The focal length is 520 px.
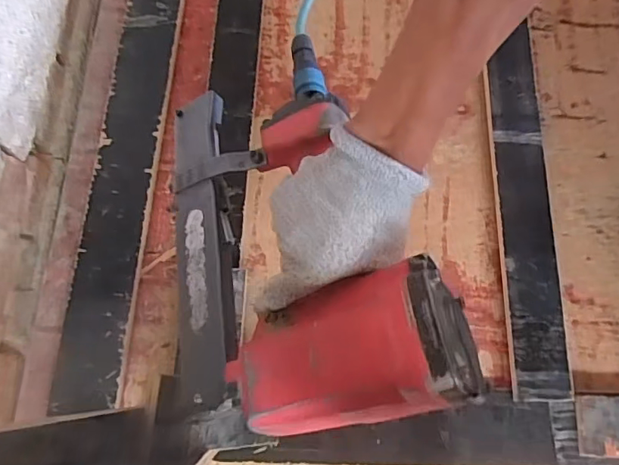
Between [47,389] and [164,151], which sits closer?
[47,389]

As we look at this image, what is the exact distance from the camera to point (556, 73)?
27.79 inches

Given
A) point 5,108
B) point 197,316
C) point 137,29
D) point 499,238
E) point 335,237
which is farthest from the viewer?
point 137,29

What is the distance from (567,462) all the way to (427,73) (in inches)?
18.58

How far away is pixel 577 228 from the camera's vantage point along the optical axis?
2.136 ft

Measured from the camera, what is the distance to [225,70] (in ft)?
2.233

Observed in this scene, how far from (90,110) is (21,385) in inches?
13.52

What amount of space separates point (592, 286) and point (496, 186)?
168 millimetres

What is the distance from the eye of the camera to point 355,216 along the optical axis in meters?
0.346

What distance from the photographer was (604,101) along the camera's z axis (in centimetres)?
69.9

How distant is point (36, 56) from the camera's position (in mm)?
613

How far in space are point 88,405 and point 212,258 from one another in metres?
0.257

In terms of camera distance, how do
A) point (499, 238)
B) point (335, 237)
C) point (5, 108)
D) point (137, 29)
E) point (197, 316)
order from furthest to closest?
point (137, 29)
point (499, 238)
point (5, 108)
point (197, 316)
point (335, 237)

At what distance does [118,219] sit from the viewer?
62.5 cm

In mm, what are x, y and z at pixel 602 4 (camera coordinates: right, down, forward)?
(419, -325, 748)

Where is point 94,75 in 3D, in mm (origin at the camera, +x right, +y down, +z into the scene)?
(-288, -210, 700)

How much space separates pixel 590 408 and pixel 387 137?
428mm

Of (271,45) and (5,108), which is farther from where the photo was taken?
(271,45)

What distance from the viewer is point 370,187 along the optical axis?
34.8 centimetres

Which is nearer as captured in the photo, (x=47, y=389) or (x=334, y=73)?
(x=47, y=389)

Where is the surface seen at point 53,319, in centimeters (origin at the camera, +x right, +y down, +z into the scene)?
(-29.2, 9.9, 59.8)

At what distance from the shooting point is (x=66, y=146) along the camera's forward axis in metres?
0.687

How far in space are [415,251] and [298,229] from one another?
0.324 m
